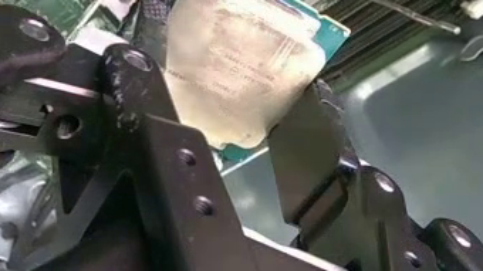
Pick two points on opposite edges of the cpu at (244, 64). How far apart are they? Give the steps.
True size ~ 4.1 cm
Edges: (166, 18), (296, 96)
Size in the image = sqrt((296 - 166)**2 + (96 - 18)**2) = 152 px
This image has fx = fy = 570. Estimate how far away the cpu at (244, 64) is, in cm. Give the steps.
Distance from the camera = focal length * true size / size in the image = 570 * 4.1 / 152 = 15.4 cm
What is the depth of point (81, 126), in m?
0.107
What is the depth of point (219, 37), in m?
0.142
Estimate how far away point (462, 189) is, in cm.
21.6
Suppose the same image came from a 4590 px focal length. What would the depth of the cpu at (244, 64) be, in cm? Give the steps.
Distance from the camera = focal length * true size / size in the image = 4590 * 4.1 / 152 = 123.8 cm
